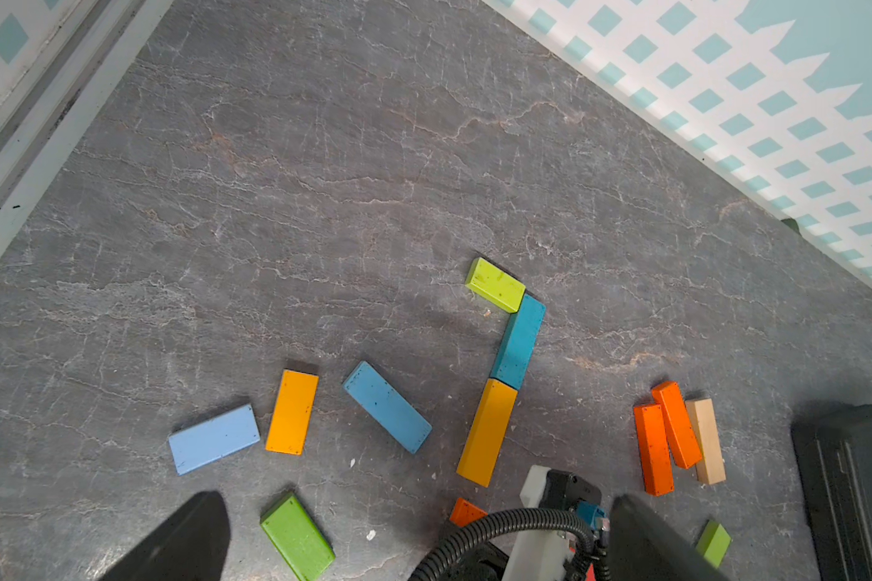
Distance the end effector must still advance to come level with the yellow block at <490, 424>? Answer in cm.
24.0 centimeters
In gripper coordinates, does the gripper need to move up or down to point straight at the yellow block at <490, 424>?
down
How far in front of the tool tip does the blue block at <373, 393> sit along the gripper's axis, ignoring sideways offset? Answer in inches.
8.9 inches
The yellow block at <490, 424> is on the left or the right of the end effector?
right
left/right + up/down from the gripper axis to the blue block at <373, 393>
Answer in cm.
left: 3.6 centimeters, then down: 16.0 centimeters
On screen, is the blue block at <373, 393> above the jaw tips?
yes
